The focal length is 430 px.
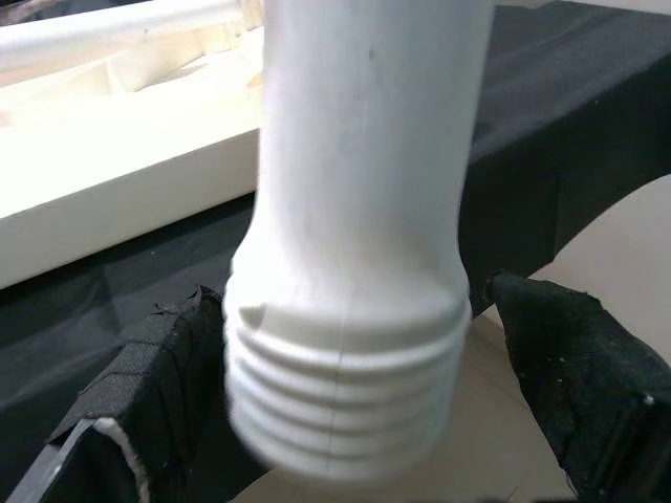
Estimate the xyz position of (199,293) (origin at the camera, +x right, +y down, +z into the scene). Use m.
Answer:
(-0.028, 0.008, 0.086)

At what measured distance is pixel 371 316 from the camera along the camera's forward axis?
0.06m

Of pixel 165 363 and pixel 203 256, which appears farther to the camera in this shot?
pixel 203 256

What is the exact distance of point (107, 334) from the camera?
161 millimetres

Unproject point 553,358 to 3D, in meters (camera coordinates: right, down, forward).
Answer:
(0.039, 0.019, 0.078)

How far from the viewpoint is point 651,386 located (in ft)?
0.20

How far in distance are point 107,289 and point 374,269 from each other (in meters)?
0.16

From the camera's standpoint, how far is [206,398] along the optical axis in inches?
3.21

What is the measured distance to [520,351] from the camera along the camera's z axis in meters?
0.09

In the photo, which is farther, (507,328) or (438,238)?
(507,328)

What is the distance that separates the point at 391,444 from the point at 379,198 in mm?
41

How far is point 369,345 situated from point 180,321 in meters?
0.04

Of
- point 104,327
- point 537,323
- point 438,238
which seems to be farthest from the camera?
point 104,327

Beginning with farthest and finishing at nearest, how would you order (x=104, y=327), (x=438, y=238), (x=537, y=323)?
1. (x=104, y=327)
2. (x=537, y=323)
3. (x=438, y=238)

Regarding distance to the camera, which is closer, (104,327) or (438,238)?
(438,238)

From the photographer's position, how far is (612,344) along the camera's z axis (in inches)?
2.68

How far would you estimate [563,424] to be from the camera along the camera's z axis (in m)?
0.07

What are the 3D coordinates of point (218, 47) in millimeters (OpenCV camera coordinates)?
(-104, -179, 370)

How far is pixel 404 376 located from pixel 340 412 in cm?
1.2

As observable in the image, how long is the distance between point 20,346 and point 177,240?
0.07 m

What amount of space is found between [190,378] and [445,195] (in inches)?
2.14

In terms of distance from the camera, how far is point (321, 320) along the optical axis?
60mm

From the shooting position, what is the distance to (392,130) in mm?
57
